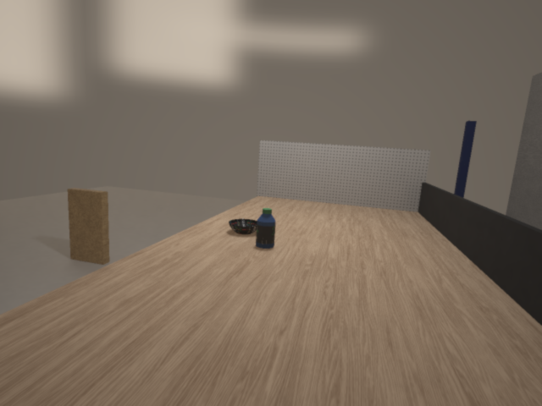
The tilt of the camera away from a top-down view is 80 degrees.
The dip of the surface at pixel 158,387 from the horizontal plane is 0 degrees.
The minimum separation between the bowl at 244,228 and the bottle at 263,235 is 7.8 cm.
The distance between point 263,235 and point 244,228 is 14.0 cm.
